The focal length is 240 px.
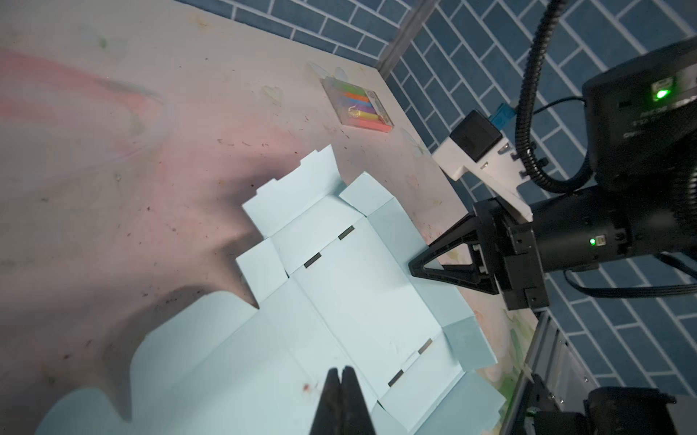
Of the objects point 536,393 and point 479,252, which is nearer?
point 479,252

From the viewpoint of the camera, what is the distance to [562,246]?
18.9cm

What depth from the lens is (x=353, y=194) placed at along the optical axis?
0.256 metres

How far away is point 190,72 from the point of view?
0.313 m

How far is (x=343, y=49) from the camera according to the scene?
621 millimetres

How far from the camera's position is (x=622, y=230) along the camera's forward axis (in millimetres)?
176

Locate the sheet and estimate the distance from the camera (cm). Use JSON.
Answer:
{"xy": [339, 301], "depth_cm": 24.9}

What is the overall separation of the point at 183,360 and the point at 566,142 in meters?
0.700

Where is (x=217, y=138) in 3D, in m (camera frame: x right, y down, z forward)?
(-0.145, -0.111, 0.292)

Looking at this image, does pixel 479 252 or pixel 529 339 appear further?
pixel 529 339

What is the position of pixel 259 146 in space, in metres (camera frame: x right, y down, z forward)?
(-0.105, -0.112, 0.321)

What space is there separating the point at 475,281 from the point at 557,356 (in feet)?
1.581

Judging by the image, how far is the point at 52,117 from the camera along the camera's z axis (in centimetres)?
21.1

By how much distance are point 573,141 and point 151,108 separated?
0.702 meters

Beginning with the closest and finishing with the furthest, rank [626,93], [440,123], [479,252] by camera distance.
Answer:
[626,93] < [479,252] < [440,123]

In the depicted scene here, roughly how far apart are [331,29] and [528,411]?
2.536ft

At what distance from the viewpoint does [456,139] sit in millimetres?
204

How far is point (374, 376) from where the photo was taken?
0.805 feet
